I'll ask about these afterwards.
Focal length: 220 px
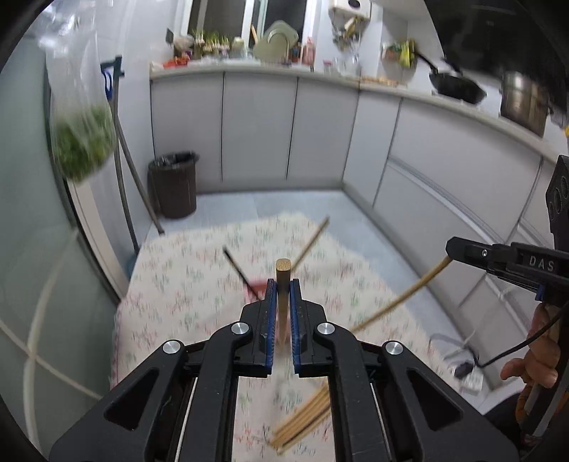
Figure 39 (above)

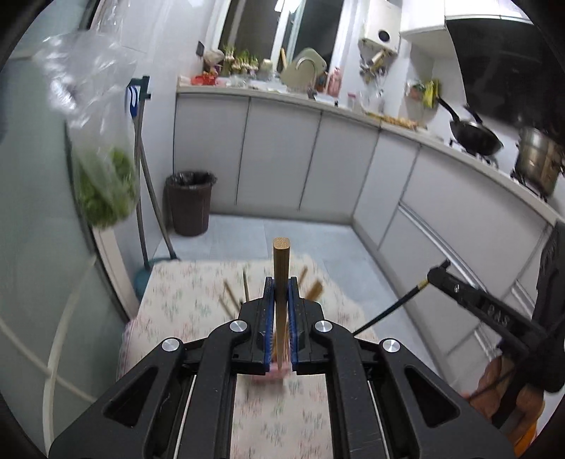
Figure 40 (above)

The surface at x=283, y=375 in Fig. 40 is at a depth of 35.1 cm.
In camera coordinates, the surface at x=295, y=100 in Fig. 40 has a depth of 101.3 cm.
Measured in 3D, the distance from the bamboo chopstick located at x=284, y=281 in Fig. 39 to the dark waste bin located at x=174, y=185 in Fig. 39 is 101.9 cm.
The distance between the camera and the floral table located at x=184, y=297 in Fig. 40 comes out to 49.1 cm.
